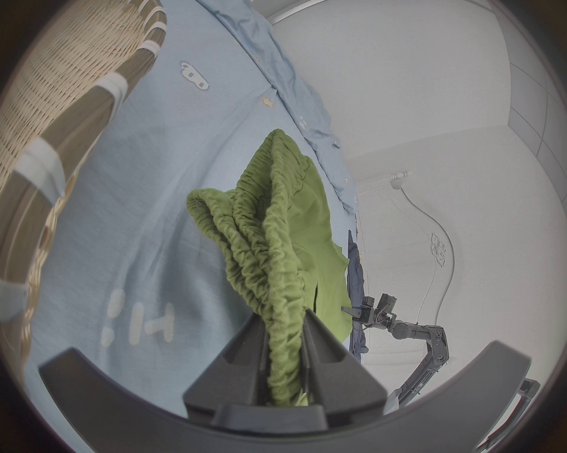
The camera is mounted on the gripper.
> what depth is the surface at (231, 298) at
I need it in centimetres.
Close to 12.6 cm.
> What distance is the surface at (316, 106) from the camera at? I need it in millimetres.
The depth is 523 mm.
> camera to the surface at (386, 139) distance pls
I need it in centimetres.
Roughly 131.5 cm from the viewpoint.
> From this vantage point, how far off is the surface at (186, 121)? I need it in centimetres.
11.5 cm or so.
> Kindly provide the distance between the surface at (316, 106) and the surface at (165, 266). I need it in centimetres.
71.7 cm
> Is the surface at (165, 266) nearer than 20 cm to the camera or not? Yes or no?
yes
